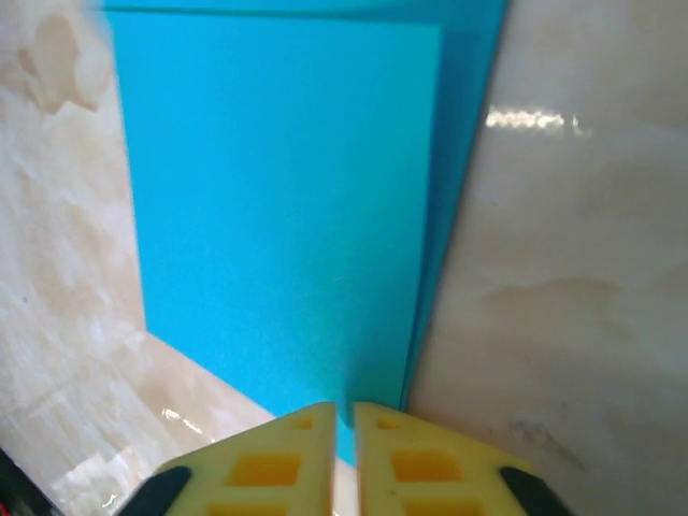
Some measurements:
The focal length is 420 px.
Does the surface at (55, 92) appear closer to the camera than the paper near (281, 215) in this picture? no
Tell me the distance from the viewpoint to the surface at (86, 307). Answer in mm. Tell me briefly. The depth of the surface at (86, 307) is 163 mm.
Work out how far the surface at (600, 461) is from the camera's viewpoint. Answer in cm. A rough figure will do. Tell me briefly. From the lens, the surface at (600, 461) is about 7 cm away.
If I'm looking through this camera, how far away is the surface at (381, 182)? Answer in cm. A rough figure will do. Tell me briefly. The depth of the surface at (381, 182) is 7 cm.
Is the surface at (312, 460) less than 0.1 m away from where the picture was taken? yes
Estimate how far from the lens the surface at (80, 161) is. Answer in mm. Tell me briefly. Relative to the camera, the surface at (80, 161) sits at a depth of 133 mm.
